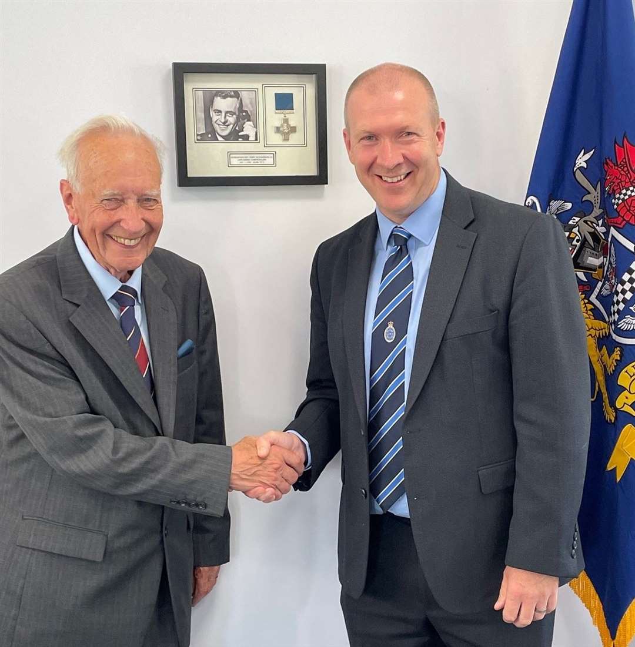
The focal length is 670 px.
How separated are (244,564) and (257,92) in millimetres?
1376

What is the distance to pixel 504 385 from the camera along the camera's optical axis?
1456mm

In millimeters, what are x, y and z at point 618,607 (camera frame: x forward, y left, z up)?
(1760, -786, -743)

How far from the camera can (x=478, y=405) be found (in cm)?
144

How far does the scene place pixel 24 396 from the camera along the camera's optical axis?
1411mm

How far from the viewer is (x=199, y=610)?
6.64 feet

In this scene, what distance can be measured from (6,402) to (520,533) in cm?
111

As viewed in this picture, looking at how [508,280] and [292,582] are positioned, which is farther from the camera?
[292,582]

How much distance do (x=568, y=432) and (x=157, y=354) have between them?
918mm

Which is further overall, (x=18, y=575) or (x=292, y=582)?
(x=292, y=582)

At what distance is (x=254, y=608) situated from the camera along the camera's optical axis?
2057mm

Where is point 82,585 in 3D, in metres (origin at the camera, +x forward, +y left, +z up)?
(1.45, 0.51, -0.56)

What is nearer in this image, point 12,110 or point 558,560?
point 558,560

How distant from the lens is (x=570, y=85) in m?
1.78

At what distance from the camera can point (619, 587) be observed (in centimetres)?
174

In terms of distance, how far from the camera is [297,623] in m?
2.08

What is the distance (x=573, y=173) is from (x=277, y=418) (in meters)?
1.08

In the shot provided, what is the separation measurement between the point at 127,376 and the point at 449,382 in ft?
2.30

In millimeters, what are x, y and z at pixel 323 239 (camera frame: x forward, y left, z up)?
(1959, -16, 244)

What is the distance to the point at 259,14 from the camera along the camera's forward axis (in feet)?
6.04

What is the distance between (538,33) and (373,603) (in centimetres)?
163
